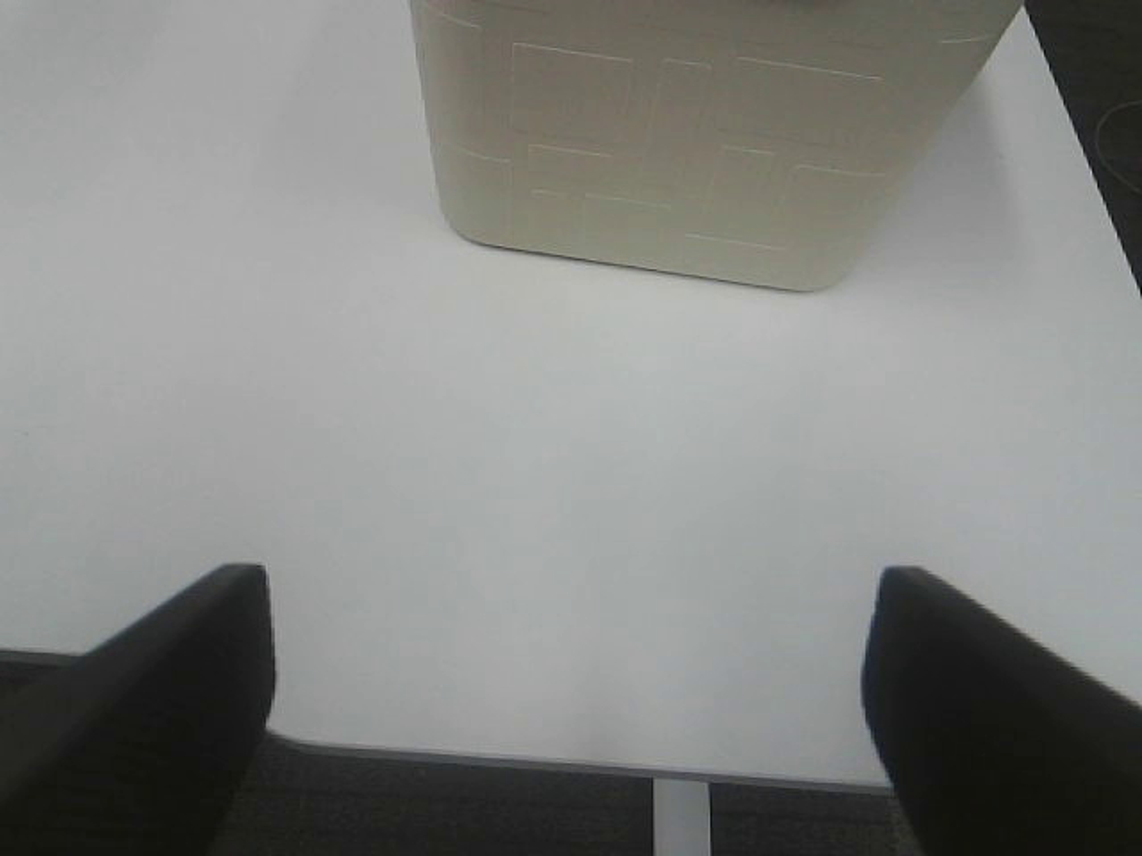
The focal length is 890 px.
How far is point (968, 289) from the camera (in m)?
0.475
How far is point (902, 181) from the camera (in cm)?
38.5
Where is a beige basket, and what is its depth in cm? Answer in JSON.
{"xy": [714, 161], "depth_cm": 38.4}
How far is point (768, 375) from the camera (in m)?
0.434
